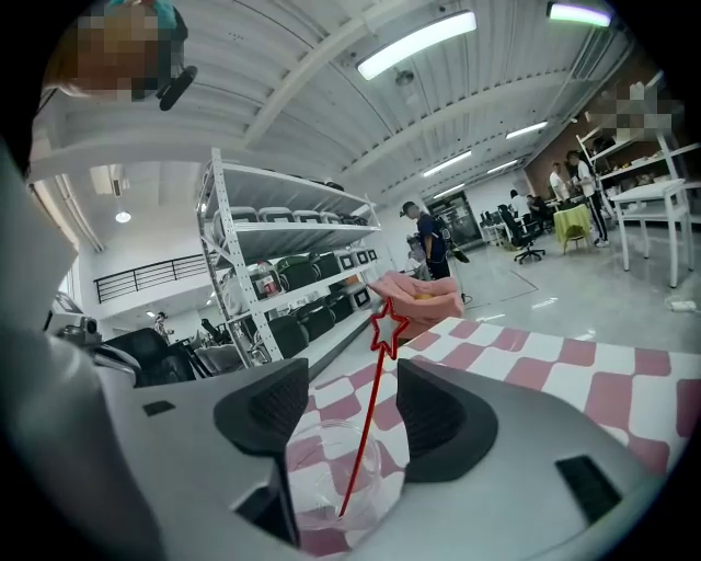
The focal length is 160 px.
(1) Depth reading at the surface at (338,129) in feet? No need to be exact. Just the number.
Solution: 6
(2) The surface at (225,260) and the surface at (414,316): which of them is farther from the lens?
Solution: surface at (414,316)
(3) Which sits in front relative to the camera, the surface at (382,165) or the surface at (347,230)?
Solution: surface at (347,230)
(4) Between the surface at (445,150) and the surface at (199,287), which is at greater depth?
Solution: surface at (199,287)
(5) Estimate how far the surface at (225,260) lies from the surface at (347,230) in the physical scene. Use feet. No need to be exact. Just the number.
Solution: 4
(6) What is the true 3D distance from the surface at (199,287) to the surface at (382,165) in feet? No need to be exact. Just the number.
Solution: 23
